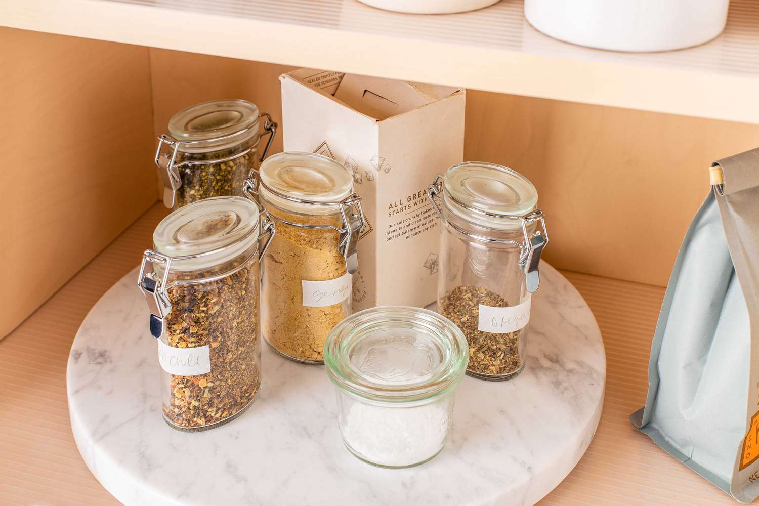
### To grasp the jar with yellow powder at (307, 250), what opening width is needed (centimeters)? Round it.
Approximately 5 centimetres

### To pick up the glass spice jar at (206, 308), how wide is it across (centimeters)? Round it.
Approximately 6 centimetres

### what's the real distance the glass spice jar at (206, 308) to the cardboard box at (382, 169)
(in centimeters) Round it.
Approximately 13 centimetres

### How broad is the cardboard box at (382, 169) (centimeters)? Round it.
Approximately 10 centimetres

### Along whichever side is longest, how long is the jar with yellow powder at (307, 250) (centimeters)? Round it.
Approximately 12 centimetres

